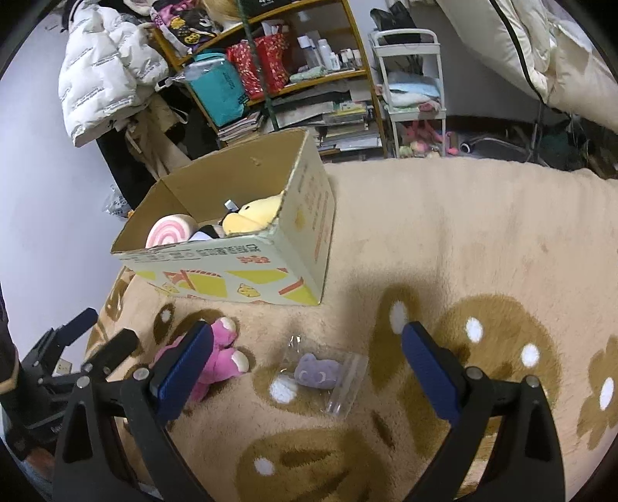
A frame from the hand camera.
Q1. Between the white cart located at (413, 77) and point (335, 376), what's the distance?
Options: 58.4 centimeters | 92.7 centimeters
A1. 92.7 centimeters

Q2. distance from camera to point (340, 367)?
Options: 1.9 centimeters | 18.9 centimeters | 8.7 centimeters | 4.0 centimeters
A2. 18.9 centimeters

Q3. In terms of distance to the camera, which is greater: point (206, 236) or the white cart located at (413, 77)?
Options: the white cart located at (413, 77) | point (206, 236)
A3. the white cart located at (413, 77)

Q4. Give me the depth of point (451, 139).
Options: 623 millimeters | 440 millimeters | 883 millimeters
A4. 883 millimeters

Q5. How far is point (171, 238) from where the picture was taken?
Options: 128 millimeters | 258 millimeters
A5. 258 millimeters

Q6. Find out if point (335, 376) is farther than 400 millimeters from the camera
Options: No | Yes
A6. No

